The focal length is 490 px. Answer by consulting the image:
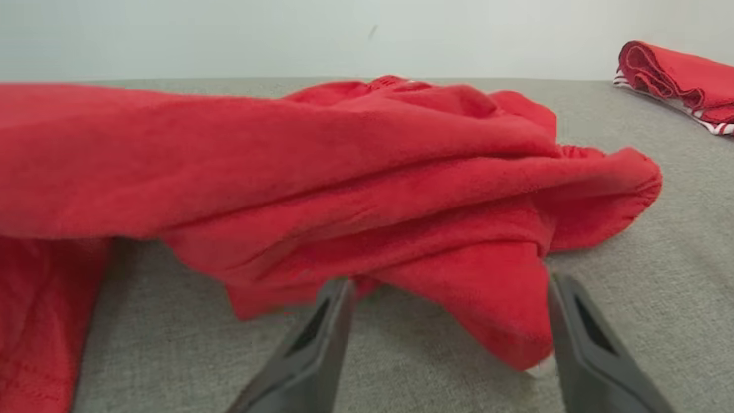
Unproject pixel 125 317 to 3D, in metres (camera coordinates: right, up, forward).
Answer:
(-0.079, -0.037, 0.166)

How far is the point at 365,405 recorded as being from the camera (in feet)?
0.48

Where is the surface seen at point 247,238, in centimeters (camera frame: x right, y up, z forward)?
(-2.9, -0.8, 12.5)

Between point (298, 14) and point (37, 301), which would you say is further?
point (298, 14)

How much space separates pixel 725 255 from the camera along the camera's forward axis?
0.22 m

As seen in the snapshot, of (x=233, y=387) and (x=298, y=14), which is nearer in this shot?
(x=233, y=387)

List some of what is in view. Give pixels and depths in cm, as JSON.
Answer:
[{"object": "garment", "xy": [304, 167], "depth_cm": 12.5}]

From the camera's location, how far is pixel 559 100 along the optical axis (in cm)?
39.2

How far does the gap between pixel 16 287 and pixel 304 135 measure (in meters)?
0.09

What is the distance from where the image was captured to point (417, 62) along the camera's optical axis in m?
0.59

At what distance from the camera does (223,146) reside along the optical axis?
11.9cm

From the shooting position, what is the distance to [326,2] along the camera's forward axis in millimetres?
538

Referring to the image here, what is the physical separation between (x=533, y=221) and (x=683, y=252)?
0.12m

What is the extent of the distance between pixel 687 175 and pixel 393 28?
37.4 cm

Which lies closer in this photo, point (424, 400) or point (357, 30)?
point (424, 400)

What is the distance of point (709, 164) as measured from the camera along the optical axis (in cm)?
31.0

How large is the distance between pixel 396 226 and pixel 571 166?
0.219ft

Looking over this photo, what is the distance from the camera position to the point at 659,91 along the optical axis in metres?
0.41
